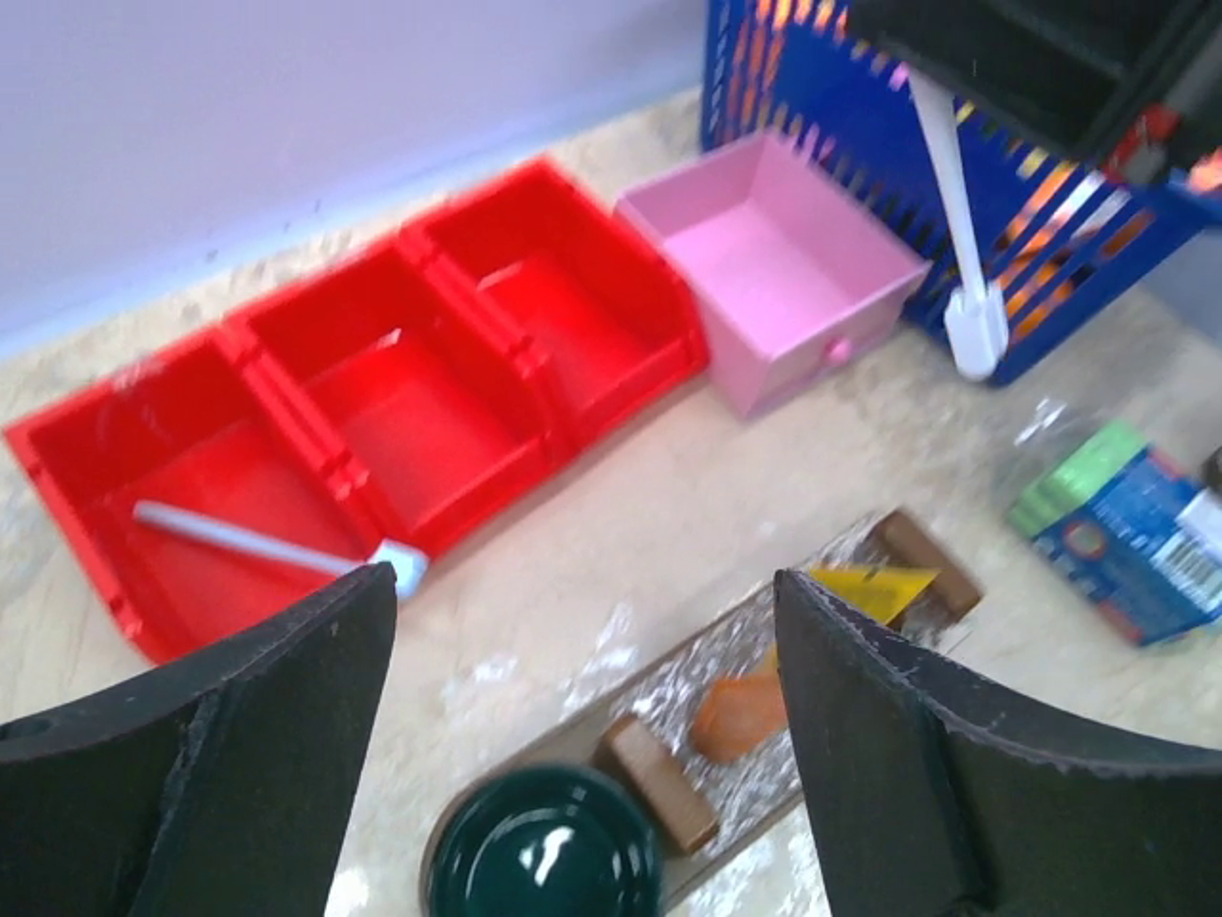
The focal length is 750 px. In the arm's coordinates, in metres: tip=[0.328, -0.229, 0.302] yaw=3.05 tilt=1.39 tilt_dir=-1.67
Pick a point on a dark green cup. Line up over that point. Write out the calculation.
Dark green cup: pixel (545, 860)
Where the gripper would land: (563, 791)
Gap right in the image ≈ -0.008 m
Gap up in the image ≈ -0.036 m
Image right, in the arm's axes = (cos(yaw), sin(yaw)) = (cos(3.05), sin(3.05)) = (-0.996, 0.091)
Image up, in the arm's axes = (-sin(yaw), cos(yaw)) = (-0.091, -0.996)
Move = gap right × image right + gap up × image up = -0.008 × (-0.996, 0.091) + (-0.036) × (-0.091, -0.996) = (0.011, 0.035) m
Goal = tip + move = (0.328, -0.229) + (0.011, 0.035) = (0.339, -0.194) m
Length of the move = √(0.011² + 0.035²) = 0.037 m
Already lined up (within 0.02 m)? 0.037 ≥ 0.02, so no
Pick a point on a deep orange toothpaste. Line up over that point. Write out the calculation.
Deep orange toothpaste: pixel (745, 711)
Where the gripper would land: (563, 791)
Gap right in the image ≈ 0.064 m
Gap up in the image ≈ 0.007 m
Image right, in the arm's axes = (cos(yaw), sin(yaw)) = (cos(3.05), sin(3.05)) = (-0.996, 0.091)
Image up, in the arm's axes = (-sin(yaw), cos(yaw)) = (-0.091, -0.996)
Move = gap right × image right + gap up × image up = 0.064 × (-0.996, 0.091) + 0.007 × (-0.091, -0.996) = (-0.064, -0.001) m
Goal = tip + move = (0.328, -0.229) + (-0.064, -0.001) = (0.264, -0.230) m
Length of the move = √((-0.064)² + (-0.001)²) = 0.064 m
Already lined up (within 0.02 m)? 0.064 ≥ 0.02, so no
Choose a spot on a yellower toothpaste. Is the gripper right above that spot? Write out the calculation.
Yellower toothpaste: pixel (869, 589)
Where the gripper would land: (563, 791)
Gap right in the image ≈ 0.108 m
Gap up in the image ≈ 0.047 m
Image right, in the arm's axes = (cos(yaw), sin(yaw)) = (cos(3.05), sin(3.05)) = (-0.996, 0.091)
Image up, in the arm's axes = (-sin(yaw), cos(yaw)) = (-0.091, -0.996)
Move = gap right × image right + gap up × image up = 0.108 × (-0.996, 0.091) + 0.047 × (-0.091, -0.996) = (-0.112, -0.037) m
Goal = tip + move = (0.328, -0.229) + (-0.112, -0.037) = (0.216, -0.266) m
Length of the move = √((-0.112)² + (-0.037)²) = 0.118 m
Lined up (within 0.02 m)? 0.118 ≥ 0.02, so no
